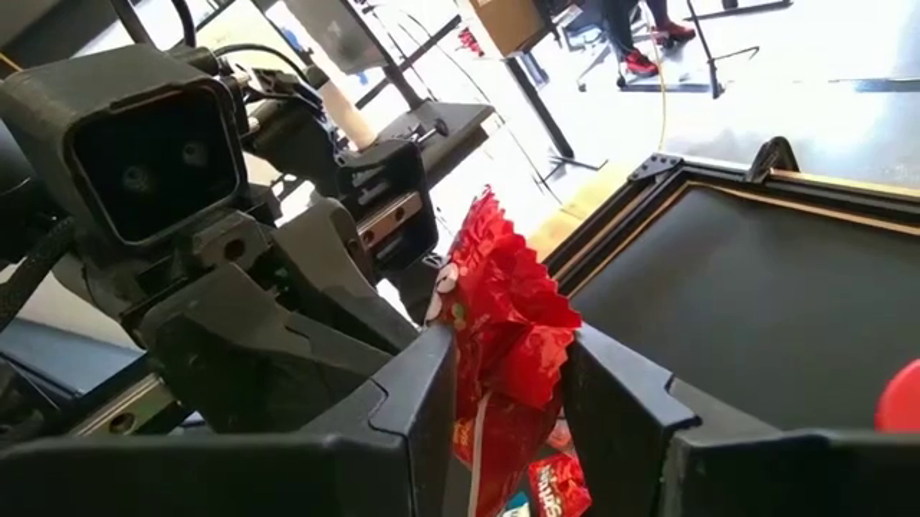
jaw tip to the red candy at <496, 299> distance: 1.3 cm
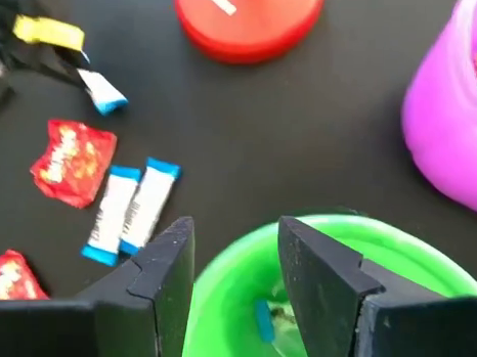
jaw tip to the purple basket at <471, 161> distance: 17.0 cm
